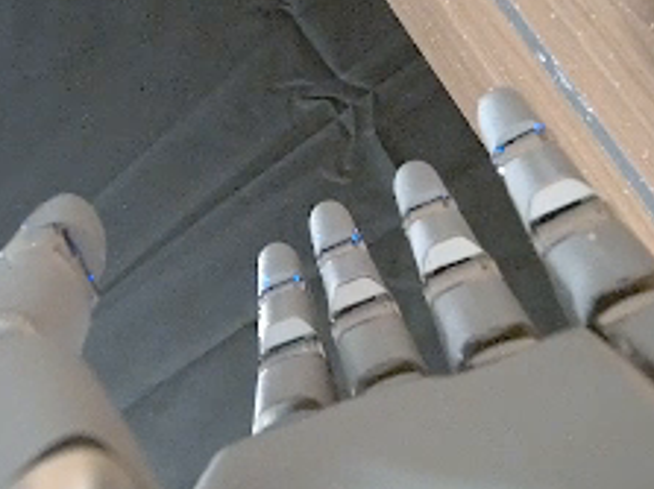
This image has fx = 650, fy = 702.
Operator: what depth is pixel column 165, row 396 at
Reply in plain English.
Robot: Pixel column 165, row 396 is at a depth of 602 millimetres.
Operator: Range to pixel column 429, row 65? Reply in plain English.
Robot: From where the picture was taken, pixel column 429, row 65 is about 588 millimetres away.
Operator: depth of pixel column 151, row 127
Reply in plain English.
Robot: Pixel column 151, row 127 lies at roughly 652 millimetres from the camera.
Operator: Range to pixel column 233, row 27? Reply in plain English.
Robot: Pixel column 233, row 27 is at a depth of 646 millimetres.
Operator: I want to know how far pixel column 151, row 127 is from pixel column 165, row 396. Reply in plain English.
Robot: The 3D distance between pixel column 151, row 127 and pixel column 165, row 396 comes to 247 millimetres.
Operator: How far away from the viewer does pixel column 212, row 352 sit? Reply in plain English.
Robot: The distance between the lens and pixel column 212, row 352 is 597 millimetres.
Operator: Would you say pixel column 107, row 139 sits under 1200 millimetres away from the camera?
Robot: yes
